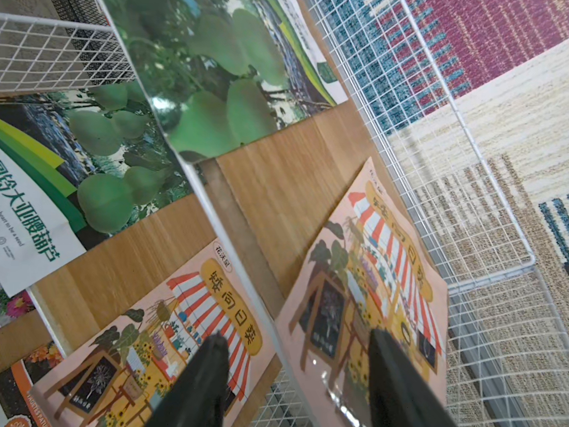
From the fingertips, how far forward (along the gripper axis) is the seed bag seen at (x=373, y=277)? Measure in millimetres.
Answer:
Something like 68mm.
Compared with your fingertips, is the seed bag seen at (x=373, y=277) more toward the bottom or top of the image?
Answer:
The seed bag seen at (x=373, y=277) is closer to the top edge than the fingertips.
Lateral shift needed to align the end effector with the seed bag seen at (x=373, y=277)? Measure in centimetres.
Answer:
3.8cm to the right to line up with the seed bag seen at (x=373, y=277).
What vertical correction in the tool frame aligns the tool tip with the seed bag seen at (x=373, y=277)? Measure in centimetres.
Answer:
The gripper's vertical error to the seed bag seen at (x=373, y=277), expressed in its own frame, is 3.8cm down.
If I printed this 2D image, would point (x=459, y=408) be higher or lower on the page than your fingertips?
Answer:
In the 2D image, point (x=459, y=408) appears lower than the fingertips.
